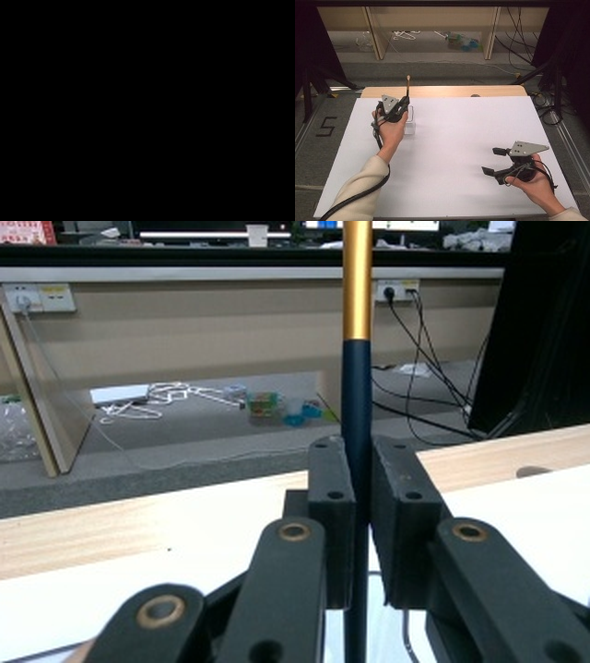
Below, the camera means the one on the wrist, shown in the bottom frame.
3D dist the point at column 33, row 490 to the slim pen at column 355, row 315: 1.7 m
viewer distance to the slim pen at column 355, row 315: 0.1 m
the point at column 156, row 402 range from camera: 2.2 m
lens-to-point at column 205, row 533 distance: 0.3 m
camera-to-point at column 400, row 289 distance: 1.4 m
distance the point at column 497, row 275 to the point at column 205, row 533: 1.6 m
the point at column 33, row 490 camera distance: 1.5 m
